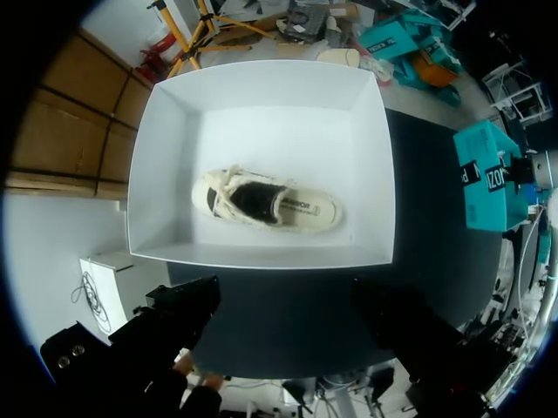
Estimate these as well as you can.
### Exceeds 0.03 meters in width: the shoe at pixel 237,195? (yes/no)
yes

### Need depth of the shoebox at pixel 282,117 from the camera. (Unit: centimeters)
Roughly 34 centimeters from the viewpoint.

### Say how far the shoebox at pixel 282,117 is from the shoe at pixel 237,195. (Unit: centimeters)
Best guess: 19 centimeters.

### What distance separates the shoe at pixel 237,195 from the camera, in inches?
The depth is 11 inches.

